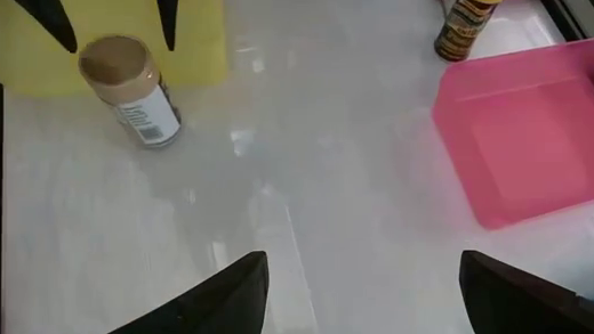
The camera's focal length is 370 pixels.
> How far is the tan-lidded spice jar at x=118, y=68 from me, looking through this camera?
Approx. 31.3 cm
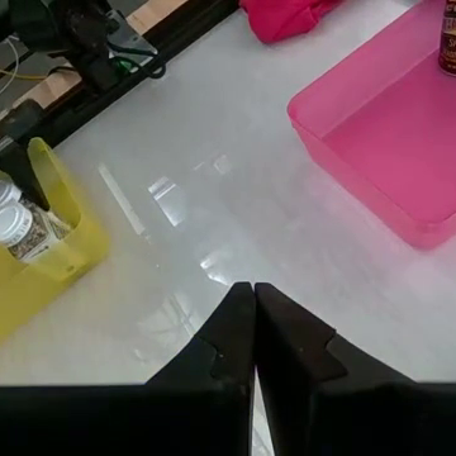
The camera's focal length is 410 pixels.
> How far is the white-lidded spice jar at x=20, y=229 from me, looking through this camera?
Approx. 39.5 cm
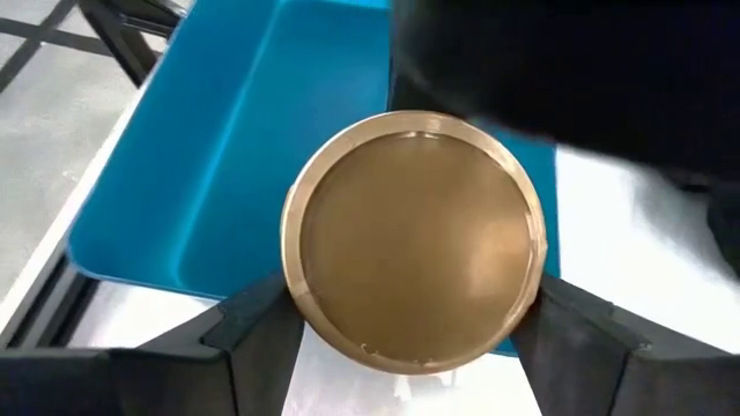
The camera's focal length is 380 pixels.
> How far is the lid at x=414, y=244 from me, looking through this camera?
Approx. 8.7 cm
